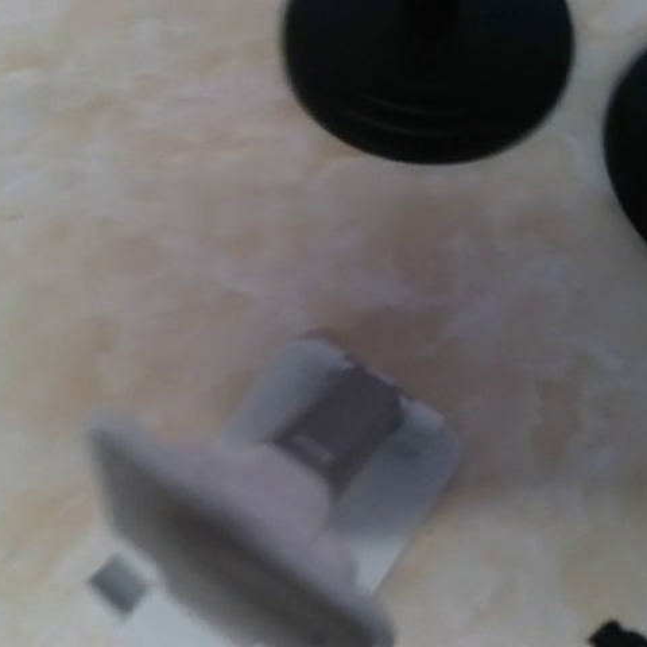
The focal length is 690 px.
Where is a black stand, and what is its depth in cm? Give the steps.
Pixel: (425, 81)
Edges: (291, 81), (565, 81)
Size in the image = 565 - 291 = 274 px
Actual size ≈ 10.0 cm
Depth = focal length × actual size / size in the image = 690 × 10.0 / 274 = 25.2 cm
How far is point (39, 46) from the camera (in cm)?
27.5
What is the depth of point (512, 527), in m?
0.201
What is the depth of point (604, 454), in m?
0.204
